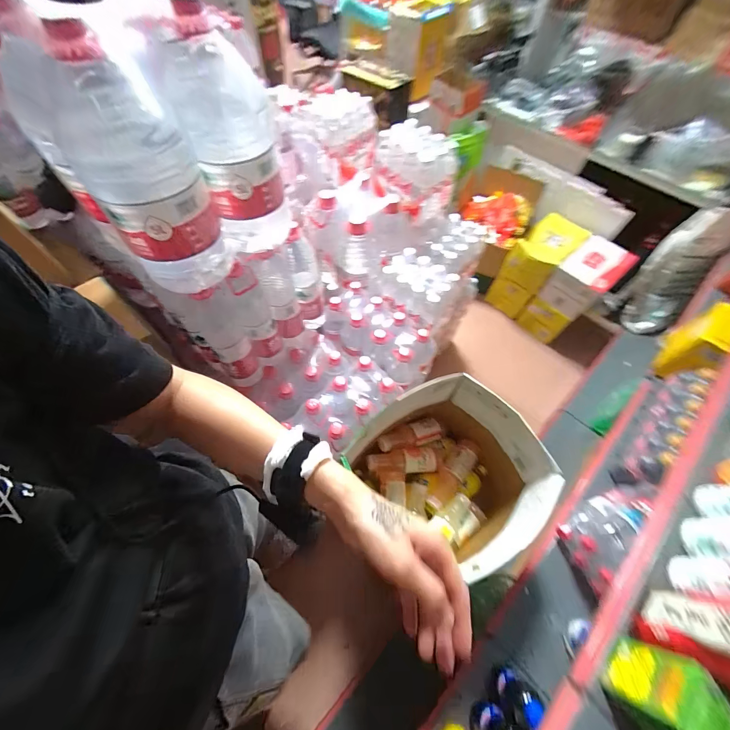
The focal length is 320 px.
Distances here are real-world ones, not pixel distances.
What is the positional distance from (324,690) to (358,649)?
13.1 cm

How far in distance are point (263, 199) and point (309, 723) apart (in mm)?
1320

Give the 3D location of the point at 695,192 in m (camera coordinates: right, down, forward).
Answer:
(1.356, -0.710, 1.299)

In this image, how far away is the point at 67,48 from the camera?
348 millimetres

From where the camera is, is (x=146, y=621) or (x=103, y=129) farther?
(x=103, y=129)

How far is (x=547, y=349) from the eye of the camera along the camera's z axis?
1710mm

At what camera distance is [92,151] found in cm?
39.9

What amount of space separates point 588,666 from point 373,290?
3.333ft

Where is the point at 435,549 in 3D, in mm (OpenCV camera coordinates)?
(61, 162, 277)

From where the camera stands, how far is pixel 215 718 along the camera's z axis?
403 millimetres

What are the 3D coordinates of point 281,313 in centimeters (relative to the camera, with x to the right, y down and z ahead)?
(-20.9, -13.0, 79.2)

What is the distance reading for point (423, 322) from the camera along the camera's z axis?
1053 millimetres

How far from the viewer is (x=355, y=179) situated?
3.558 feet

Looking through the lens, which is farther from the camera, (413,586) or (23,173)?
(23,173)

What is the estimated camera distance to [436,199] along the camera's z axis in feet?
3.580

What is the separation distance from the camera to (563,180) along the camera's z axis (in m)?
1.602

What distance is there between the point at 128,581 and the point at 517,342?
180.0 centimetres

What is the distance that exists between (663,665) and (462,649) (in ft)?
0.929

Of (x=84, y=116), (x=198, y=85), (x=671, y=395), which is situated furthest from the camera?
(x=671, y=395)

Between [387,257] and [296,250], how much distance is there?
1.549 feet

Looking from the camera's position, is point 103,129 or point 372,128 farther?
point 372,128

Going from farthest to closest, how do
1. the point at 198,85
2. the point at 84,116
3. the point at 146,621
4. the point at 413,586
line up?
the point at 198,85
the point at 84,116
the point at 146,621
the point at 413,586

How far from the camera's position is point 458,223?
3.806 ft
